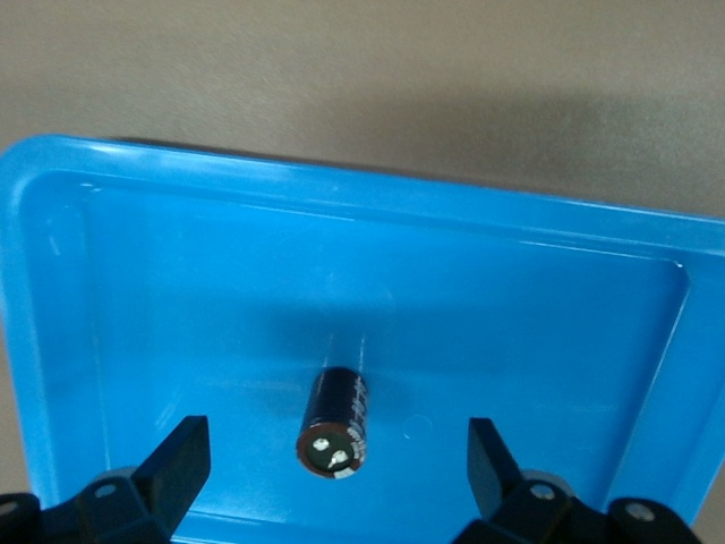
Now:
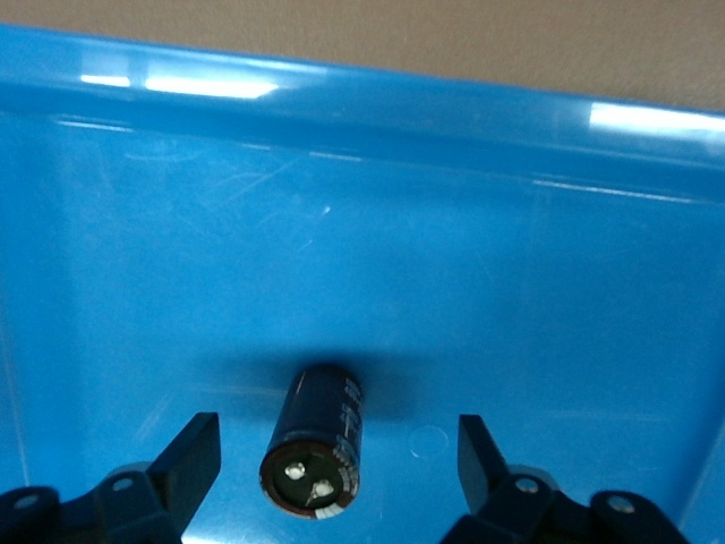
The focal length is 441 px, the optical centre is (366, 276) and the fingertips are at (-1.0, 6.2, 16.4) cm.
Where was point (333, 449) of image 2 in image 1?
[347, 429]
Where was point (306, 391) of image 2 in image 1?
[326, 388]
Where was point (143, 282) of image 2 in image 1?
[203, 307]
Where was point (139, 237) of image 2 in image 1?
[203, 274]
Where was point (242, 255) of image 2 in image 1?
[279, 288]
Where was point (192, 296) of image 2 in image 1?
[238, 317]
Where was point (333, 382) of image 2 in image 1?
[346, 382]
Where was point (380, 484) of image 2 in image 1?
[380, 454]
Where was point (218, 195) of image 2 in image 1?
[261, 245]
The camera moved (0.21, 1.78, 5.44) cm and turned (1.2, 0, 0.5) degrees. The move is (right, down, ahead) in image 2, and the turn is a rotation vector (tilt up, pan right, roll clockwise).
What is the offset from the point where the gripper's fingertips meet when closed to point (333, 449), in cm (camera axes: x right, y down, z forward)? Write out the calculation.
Same point in image 1: (347, 429)
Lens distortion: small
Without the rotation = (347, 429) rotated by (-1.2, 0, -0.5) degrees = (348, 440)
Disparity in x = 348 - 333 = 15 px
Pixels from centre = 348 - 366 = -18 px
Depth = (focal length × move right - pixels from centre × move ahead) / disparity = (441 × 0.21 - (-18) × 5.44) / 15 = (92.61 - (-97.92)) / 15 = 190.53 / 15 = 12.7 cm
Right of the camera = (x - centre x) × depth / focal length = (333 - 366) × 12.7 / 441 = -1.0 cm
Down from the camera = (y - centre y) × depth / focal length = (449 - 276) × 12.7 / 441 = 5.0 cm
From the fingertips = (right, down, depth) - fingertips = (-1.0, 5.0, 12.7) - (-1.0, 6.2, 16.4) = (0.0, -1.2, -3.7) cm
Between the fingers? maybe
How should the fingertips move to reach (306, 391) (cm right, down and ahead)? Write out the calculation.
Same point in image 1: (326, 388)
Lens distortion: small
Without the rotation = (326, 388) rotated by (-1.2, 0, -0.5) degrees = (327, 398)
Disparity in x = 327 - 306 = 21 px
Pixels from centre = 327 - 366 = -39 px
Depth = (focal length × move right - pixels from centre × move ahead) / disparity = (441 × 0.21 - (-39) × 5.44) / 21 = (92.61 - (-212.16)) / 21 = 304.77 / 21 = 14.5 cm
Right of the camera = (x - centre x) × depth / focal length = (306 - 366) × 14.5 / 441 = -2.0 cm
Down from the camera = (y - centre y) × depth / focal length = (391 - 276) × 14.5 / 441 = 3.8 cm
From the fingertips = (right, down, depth) - fingertips = (-2.0, 3.8, 14.5) - (-1.0, 6.2, 16.4) = (-1.0, -2.4, -1.9) cm
Between the fingers? no
